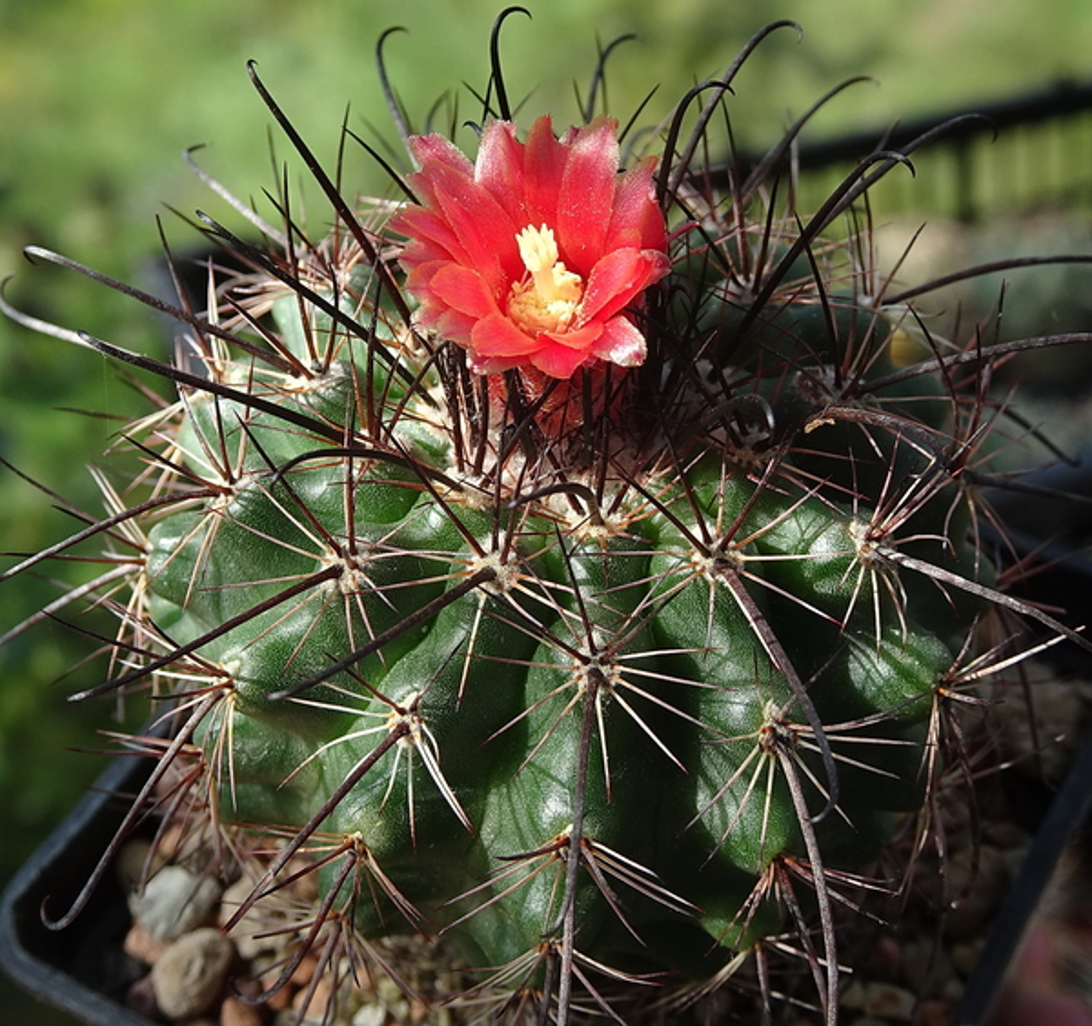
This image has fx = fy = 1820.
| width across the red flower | 23 millimeters |
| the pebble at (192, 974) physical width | 7 millimeters |
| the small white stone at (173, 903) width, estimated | 7 millimeters |
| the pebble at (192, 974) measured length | 10 millimeters |
